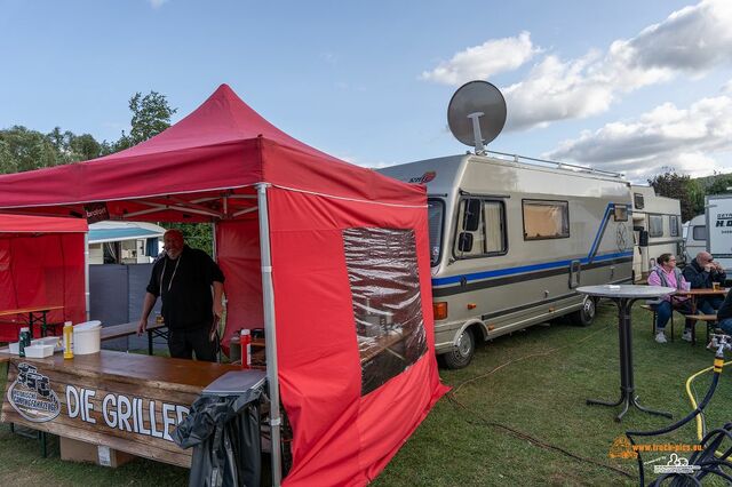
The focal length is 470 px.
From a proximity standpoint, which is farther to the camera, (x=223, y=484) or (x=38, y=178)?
(x=38, y=178)

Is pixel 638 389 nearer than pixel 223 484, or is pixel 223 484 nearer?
pixel 223 484

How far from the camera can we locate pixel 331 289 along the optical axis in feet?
10.3

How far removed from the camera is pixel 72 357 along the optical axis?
151 inches

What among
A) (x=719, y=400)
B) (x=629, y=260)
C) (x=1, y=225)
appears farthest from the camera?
(x=629, y=260)

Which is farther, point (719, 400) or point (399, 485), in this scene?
point (719, 400)

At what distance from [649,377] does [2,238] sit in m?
10.1

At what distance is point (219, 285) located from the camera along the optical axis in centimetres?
449

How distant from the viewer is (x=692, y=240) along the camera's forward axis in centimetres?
1566

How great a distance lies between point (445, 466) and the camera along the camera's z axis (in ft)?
11.8

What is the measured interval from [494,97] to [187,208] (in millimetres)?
4700

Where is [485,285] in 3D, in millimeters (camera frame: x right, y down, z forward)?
(1530, 534, 6078)

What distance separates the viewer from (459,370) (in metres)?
5.94

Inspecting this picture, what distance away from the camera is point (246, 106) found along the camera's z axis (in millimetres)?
4172

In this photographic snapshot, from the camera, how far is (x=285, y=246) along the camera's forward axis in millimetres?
2797

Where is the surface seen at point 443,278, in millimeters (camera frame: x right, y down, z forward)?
(887, 401, 5453)

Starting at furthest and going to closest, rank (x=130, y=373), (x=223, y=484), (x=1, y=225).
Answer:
(x=1, y=225), (x=130, y=373), (x=223, y=484)

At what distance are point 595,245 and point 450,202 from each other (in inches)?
165

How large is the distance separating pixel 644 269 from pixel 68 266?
14.4 metres

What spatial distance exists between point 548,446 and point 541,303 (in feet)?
11.6

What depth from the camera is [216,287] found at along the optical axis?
449cm

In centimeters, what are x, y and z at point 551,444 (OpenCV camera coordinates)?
(153, 166, 392)

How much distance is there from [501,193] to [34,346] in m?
5.35
